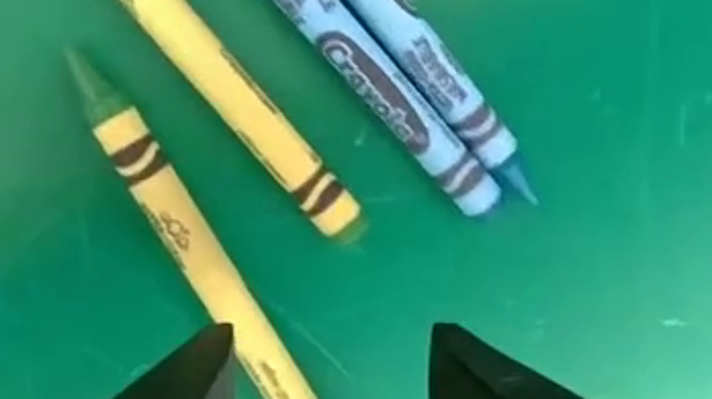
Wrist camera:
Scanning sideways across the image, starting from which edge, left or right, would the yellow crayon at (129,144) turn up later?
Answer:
Right
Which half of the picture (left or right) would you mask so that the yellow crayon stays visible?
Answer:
Right
